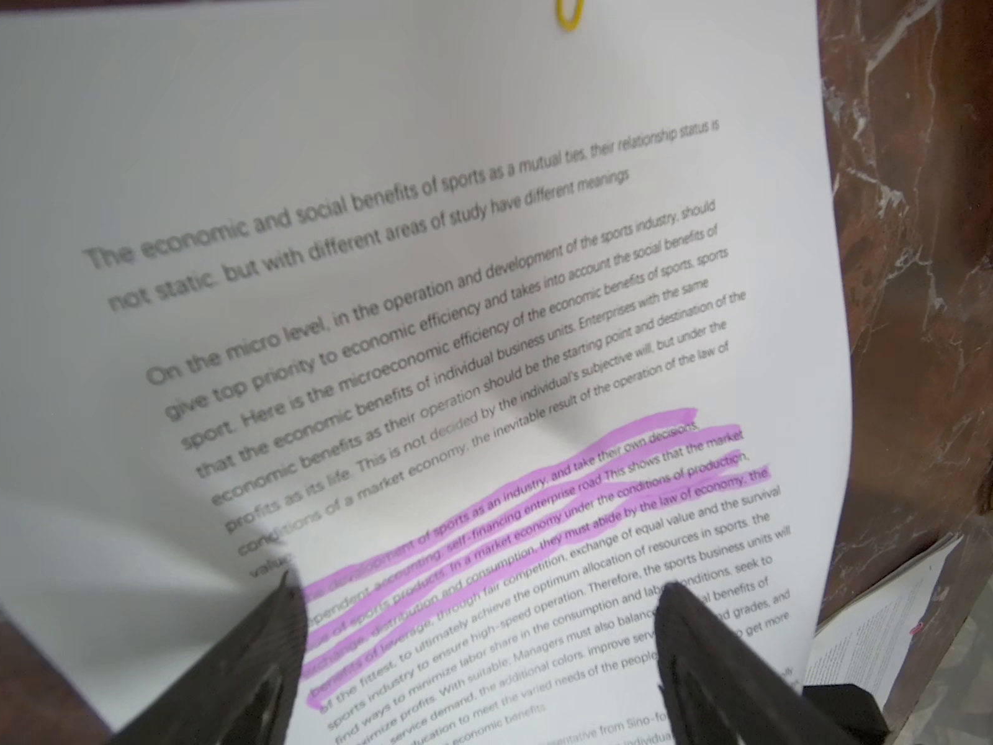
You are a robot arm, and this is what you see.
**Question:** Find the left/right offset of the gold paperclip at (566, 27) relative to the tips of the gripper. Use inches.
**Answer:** 0.8 inches to the right, roughly.

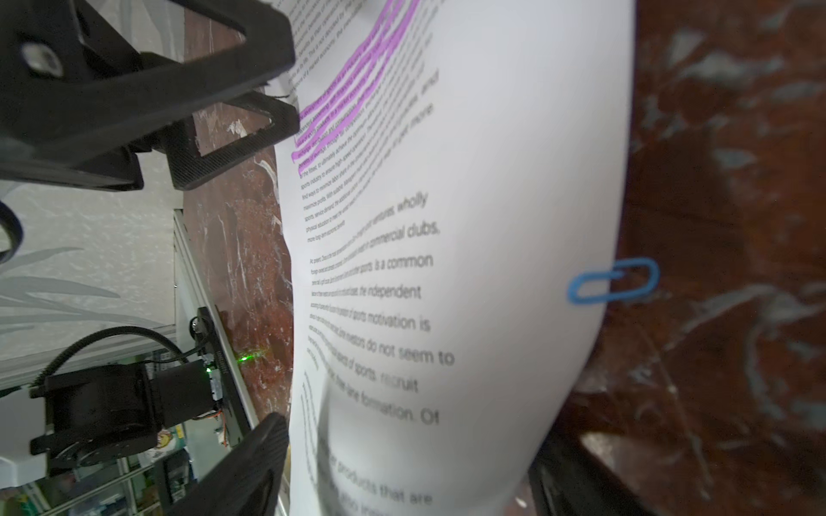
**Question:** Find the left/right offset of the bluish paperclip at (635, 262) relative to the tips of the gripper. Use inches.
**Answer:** 2.3 inches to the right, roughly.

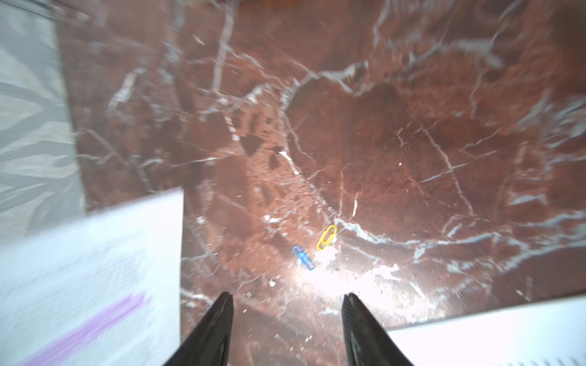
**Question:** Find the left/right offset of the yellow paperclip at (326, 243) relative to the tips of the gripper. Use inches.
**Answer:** 1.5 inches to the right, roughly.

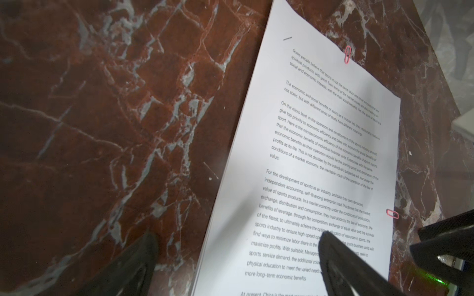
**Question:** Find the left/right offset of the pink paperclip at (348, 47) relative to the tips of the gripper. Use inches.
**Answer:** 5.1 inches to the right, roughly.

